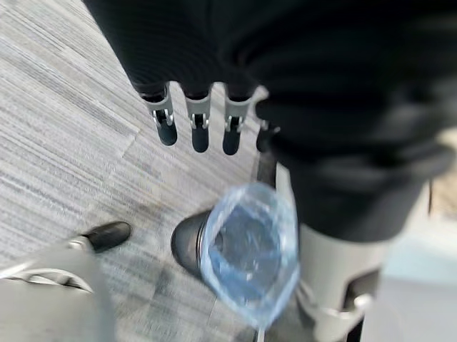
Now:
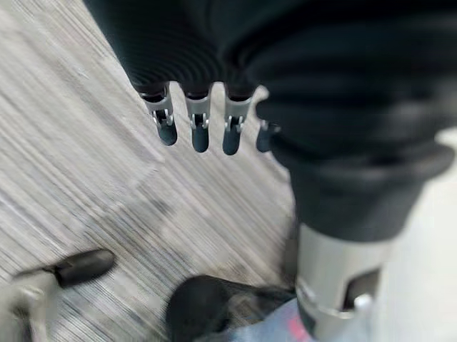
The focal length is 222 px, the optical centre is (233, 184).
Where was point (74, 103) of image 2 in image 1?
[50, 96]
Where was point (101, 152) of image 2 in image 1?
[85, 133]
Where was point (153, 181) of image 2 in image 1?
[136, 149]
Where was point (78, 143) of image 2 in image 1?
[64, 129]
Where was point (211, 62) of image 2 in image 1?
on the gripper
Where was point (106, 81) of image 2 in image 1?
[70, 71]
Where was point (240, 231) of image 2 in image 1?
[218, 177]
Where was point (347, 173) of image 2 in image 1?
on the gripper
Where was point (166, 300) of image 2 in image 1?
[172, 238]
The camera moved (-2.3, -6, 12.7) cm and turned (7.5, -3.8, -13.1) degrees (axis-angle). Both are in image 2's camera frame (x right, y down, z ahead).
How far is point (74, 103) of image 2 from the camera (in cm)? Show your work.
Match in image 1: (50, 96)
Lens distortion: small
Without the rotation = (50, 96) rotated by (-7.5, 3.8, 13.1) degrees = (100, 98)
Parallax in x = 100 - 74 = 26 px
Pixels from centre = 100 - 233 = -133 px
Depth = (focal length * move right - pixels from centre * move ahead) / parallax = (222 * (-2.3) - (-133) * 12.7) / 26 = (-510.6 - (-1689.1)) / 26 = 1178.5 / 26 = 45.3 cm
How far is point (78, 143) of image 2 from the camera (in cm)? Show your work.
Match in image 1: (64, 129)
Lens distortion: small
Without the rotation = (64, 129) rotated by (-7.5, 3.8, 13.1) degrees = (103, 128)
Parallax in x = 103 - 78 = 25 px
Pixels from centre = 103 - 233 = -130 px
Depth = (focal length * move right - pixels from centre * move ahead) / parallax = (222 * (-2.3) - (-130) * 12.7) / 25 = (-510.6 - (-1651)) / 25 = 1140.4 / 25 = 45.6 cm
